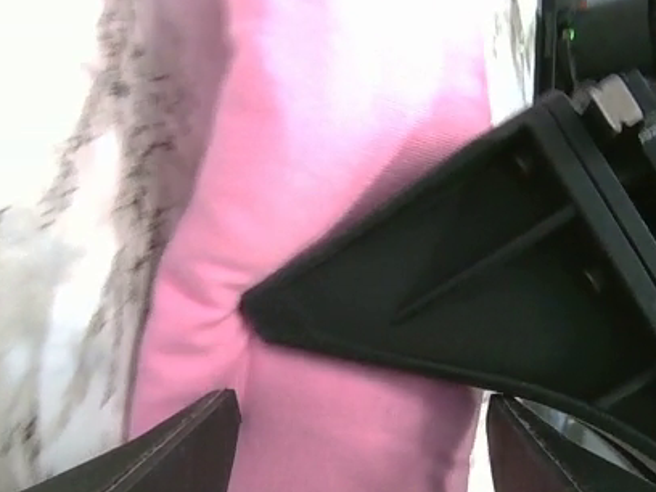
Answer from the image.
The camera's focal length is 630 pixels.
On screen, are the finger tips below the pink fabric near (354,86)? yes
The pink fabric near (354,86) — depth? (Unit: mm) 143
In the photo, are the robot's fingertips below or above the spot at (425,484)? above
